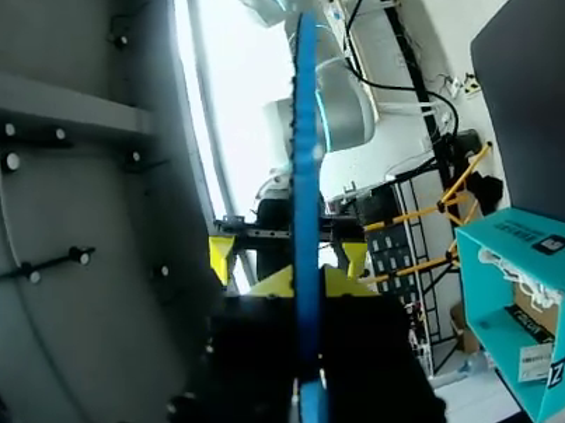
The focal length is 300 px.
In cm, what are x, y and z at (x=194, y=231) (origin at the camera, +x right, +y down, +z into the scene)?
(-99.8, 25.1, 325.0)

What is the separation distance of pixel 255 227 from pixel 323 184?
2.853 m

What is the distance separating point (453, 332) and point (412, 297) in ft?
3.296

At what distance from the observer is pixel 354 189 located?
9.916 ft

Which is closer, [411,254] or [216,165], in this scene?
[411,254]

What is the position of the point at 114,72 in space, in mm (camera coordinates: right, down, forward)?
(-2018, -1515, 2759)

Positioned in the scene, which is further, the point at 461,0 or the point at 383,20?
the point at 383,20

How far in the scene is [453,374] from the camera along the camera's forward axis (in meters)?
2.487

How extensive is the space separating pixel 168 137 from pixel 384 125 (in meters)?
2.386

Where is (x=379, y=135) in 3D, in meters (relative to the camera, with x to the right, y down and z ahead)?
(1.013, -0.785, 2.899)

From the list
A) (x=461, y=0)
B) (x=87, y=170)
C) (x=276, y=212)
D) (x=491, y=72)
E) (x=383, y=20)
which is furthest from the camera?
(x=383, y=20)

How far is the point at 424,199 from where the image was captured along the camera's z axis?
2857mm

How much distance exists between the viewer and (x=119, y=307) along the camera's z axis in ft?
8.094

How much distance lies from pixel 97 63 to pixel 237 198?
226.3 centimetres

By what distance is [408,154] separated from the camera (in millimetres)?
2865

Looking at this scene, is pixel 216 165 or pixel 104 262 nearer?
pixel 104 262

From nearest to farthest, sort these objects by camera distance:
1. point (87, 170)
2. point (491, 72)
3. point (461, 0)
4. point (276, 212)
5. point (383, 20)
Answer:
point (276, 212) < point (491, 72) < point (461, 0) < point (87, 170) < point (383, 20)

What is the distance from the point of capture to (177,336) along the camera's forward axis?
3.102m

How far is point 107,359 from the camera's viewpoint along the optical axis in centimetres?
209.5

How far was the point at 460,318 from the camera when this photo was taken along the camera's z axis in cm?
271.9

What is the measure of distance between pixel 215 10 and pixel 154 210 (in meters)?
2.564

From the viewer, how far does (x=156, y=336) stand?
2.804 m

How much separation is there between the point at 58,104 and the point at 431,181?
3.597m
